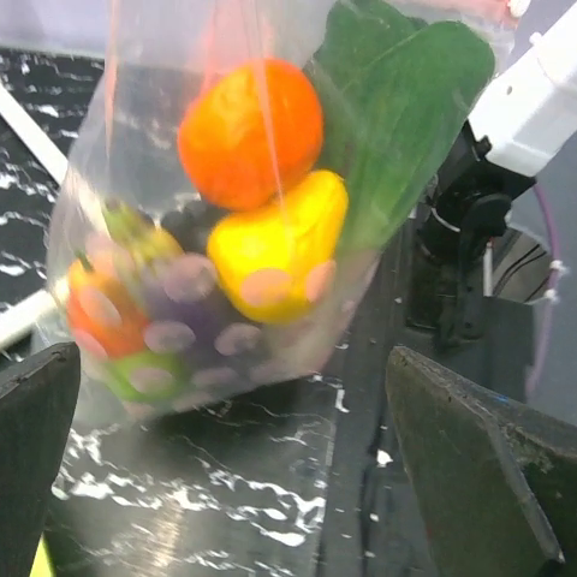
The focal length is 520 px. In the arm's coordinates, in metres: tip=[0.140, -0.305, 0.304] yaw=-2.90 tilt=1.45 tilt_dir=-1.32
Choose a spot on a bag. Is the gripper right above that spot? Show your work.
Bag: at (279, 108)
Spot straight below the gripper: (237, 523)
Offset right in the picture ≈ 0.020 m
Offset up in the picture ≈ 0.135 m
Picture right, in the arm's axes = (cos(yaw), sin(yaw)) = (cos(-2.90), sin(-2.90)) = (-0.971, -0.239)
Picture up, in the arm's axes = (-sin(yaw), cos(yaw)) = (0.239, -0.971)
Move = offset right * picture right + offset up * picture up = 0.020 * (-0.971, -0.239) + 0.135 * (0.239, -0.971) = (0.013, -0.136) m
Goal = tip + move = (0.140, -0.305) + (0.013, -0.136) = (0.153, -0.441) m
Distance to move = sqrt(0.013^2 + (-0.136)^2) = 0.137 m
Lined up (within 0.02 m)? 0.137 >= 0.02, so no
